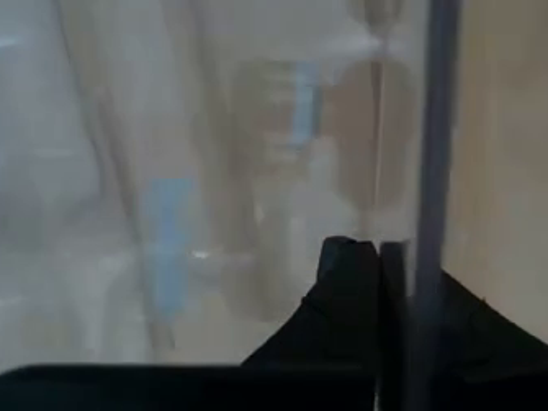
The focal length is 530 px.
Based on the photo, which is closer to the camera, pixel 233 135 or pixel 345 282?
pixel 345 282

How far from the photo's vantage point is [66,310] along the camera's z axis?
36.8cm

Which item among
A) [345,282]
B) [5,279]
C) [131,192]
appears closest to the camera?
[345,282]

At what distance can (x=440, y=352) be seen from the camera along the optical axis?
6.6cm

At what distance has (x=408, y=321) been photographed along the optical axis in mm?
79

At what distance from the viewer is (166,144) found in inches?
11.01

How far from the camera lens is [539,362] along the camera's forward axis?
5.8cm

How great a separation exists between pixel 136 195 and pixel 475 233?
7.12 inches

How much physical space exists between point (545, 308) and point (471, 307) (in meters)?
0.199

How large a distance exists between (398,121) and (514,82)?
52 millimetres

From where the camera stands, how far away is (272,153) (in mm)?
259

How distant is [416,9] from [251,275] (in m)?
0.164

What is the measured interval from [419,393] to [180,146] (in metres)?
0.220

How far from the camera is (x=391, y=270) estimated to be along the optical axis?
8.9 cm

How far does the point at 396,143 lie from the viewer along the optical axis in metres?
0.236

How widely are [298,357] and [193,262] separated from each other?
25.1cm

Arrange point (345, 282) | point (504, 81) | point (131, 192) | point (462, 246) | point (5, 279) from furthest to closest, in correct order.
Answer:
point (5, 279) > point (131, 192) > point (462, 246) > point (504, 81) > point (345, 282)

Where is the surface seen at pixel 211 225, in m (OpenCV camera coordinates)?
(-0.032, 0.010, 0.292)

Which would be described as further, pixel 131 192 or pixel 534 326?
pixel 131 192

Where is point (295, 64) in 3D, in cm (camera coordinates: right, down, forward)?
(1.0, -6.3, 23.4)

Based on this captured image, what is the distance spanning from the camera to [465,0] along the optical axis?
0.644 feet

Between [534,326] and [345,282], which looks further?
[534,326]

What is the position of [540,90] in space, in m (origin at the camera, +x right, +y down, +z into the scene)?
(0.108, -0.046, 0.200)
